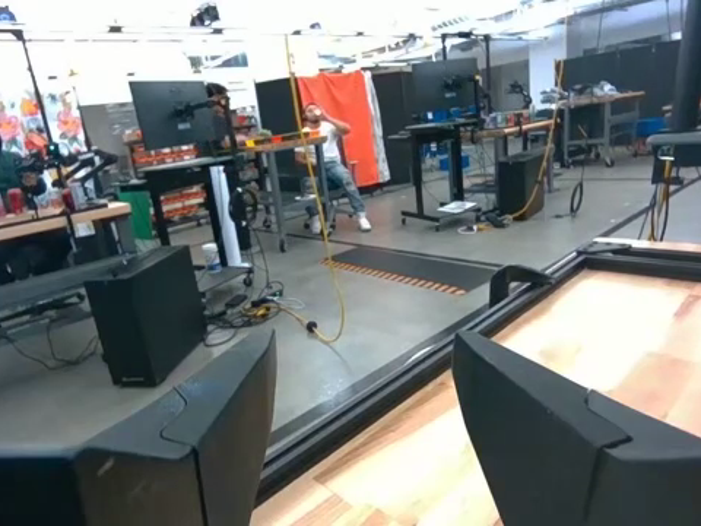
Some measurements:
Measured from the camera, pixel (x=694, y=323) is 51 centimeters away.
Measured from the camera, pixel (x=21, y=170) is 235 centimeters away.
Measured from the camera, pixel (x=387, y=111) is 489 centimeters away.
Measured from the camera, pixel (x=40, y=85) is 336 centimeters away.
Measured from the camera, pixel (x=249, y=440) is 8 centimeters away.
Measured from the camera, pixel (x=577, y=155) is 484 centimeters away.
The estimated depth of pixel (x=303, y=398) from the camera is 200 centimeters.
